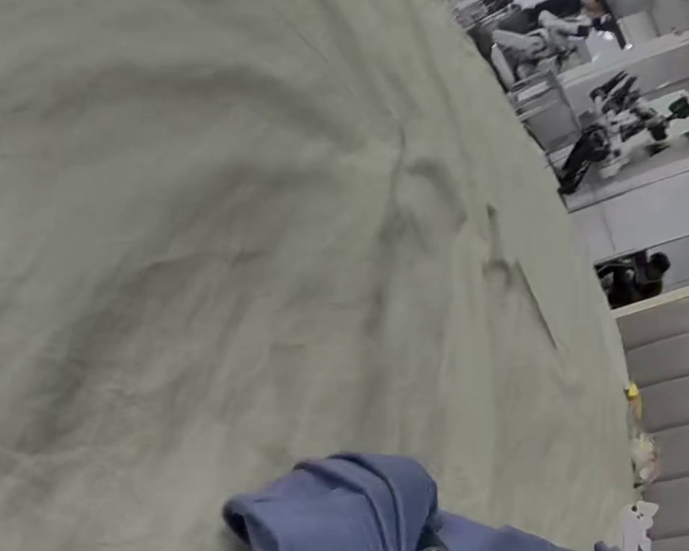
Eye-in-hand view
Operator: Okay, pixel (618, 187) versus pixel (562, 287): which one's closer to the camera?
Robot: Pixel (562, 287).
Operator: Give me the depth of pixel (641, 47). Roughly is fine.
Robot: 171 inches.
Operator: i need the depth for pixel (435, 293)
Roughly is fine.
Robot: 8 inches.
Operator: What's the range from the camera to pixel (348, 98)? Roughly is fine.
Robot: 9 inches.
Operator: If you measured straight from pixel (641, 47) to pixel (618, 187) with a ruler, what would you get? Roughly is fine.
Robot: 127 inches.
